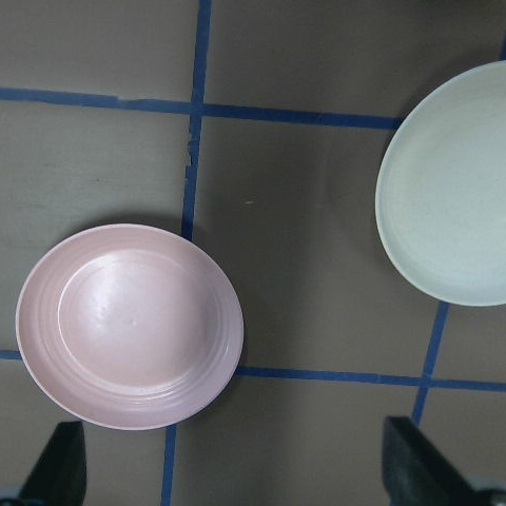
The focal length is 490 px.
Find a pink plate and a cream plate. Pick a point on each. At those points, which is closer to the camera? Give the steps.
Pink plate: at (129, 328), depth ≈ 45.8 cm
Cream plate: at (459, 185), depth ≈ 41.3 cm
Compare the depths: 41.3 < 45.8
Answer: cream plate
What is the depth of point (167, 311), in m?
0.452
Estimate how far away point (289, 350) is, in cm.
46.7
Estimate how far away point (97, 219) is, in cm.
43.0
